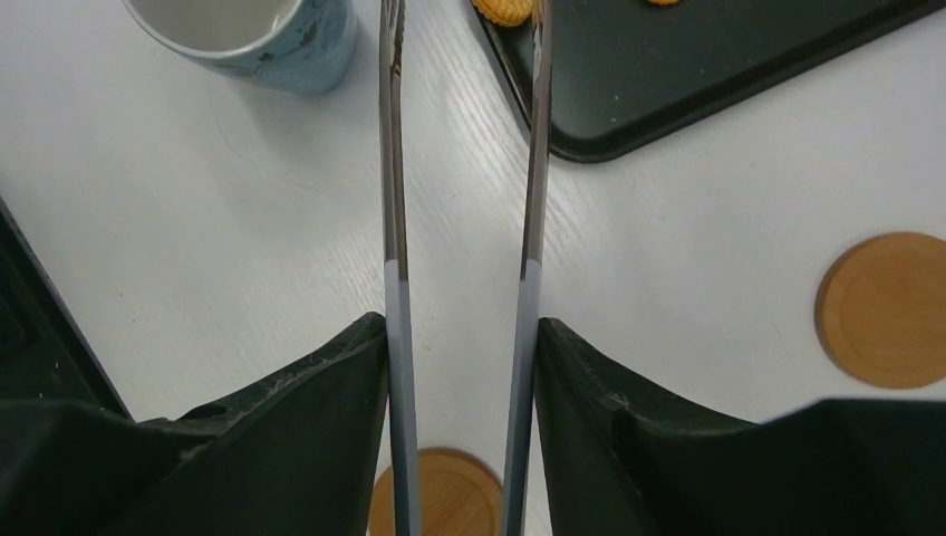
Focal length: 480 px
**In which horizontal direction in the image should the gripper be moved to line up with the blue cup at pixel (277, 44)?
A) right
B) left**
B

**Consider the black tray at pixel (655, 66). Is the blue cup at pixel (277, 44) to its right or its left in the image?
A) left
B) right**
A

**Picture the gripper moving 0.3 meters forward the way it points: would its fingertips end up past the blue cup at pixel (277, 44)?
A) Yes
B) No**
A

**If a person carried the blue cup at pixel (277, 44) to the black tray at pixel (655, 66), would they be moving it farther from the camera or closer to the camera?
A) closer
B) farther**
B

